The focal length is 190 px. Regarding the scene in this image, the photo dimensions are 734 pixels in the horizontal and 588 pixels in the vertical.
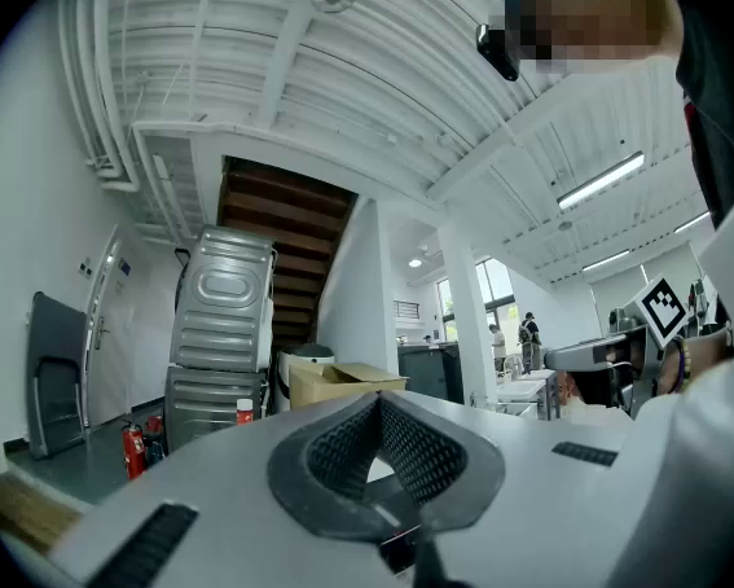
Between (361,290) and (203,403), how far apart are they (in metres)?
1.445

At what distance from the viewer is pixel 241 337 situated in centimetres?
95.4

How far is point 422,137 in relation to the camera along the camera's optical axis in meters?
1.424

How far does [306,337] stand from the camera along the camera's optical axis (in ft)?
9.476

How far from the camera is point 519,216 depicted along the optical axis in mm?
2351

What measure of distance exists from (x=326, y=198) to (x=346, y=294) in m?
1.019

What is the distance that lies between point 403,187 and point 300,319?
2.133m

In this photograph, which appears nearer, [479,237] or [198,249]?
[198,249]

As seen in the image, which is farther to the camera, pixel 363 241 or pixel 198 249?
pixel 363 241

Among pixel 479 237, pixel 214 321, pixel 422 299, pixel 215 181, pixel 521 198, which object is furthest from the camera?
pixel 422 299

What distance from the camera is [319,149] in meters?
1.289

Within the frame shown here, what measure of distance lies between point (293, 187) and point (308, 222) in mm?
378

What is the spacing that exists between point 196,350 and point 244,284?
0.448 metres

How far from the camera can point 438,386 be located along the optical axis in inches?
62.96

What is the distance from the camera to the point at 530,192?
1.905 meters

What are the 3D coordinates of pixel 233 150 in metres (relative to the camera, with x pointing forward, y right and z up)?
(1.142, -1.023, 1.098)

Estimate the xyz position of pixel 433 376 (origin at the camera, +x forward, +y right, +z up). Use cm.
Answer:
(161.0, 58.8, -73.6)

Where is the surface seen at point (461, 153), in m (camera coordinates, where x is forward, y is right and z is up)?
(1.557, 0.909, 1.379)

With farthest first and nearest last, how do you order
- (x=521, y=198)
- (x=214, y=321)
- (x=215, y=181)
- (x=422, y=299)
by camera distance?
(x=422, y=299) > (x=521, y=198) > (x=215, y=181) > (x=214, y=321)

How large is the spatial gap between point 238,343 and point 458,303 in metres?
1.887

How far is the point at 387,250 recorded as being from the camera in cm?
167.6

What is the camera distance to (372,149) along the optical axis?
154.5 cm

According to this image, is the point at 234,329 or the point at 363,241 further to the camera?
the point at 363,241
